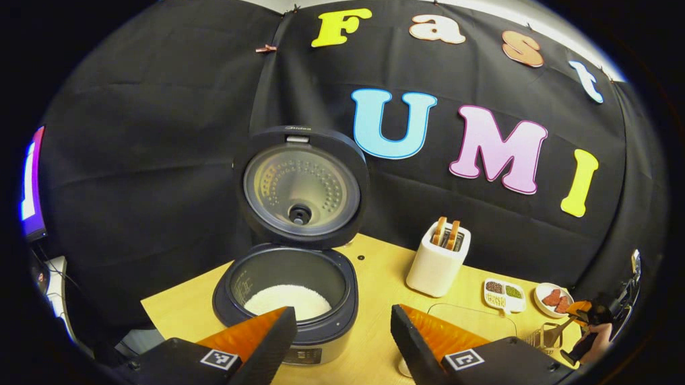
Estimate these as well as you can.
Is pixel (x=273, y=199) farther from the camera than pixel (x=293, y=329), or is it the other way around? Pixel (x=273, y=199)
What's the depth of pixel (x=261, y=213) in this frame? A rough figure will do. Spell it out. Three hundred ninety-six millimetres
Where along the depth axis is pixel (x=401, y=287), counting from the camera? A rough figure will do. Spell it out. Five hundred twenty-six millimetres
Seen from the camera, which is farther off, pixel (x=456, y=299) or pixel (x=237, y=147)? Pixel (x=237, y=147)
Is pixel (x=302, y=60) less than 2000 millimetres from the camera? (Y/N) Y
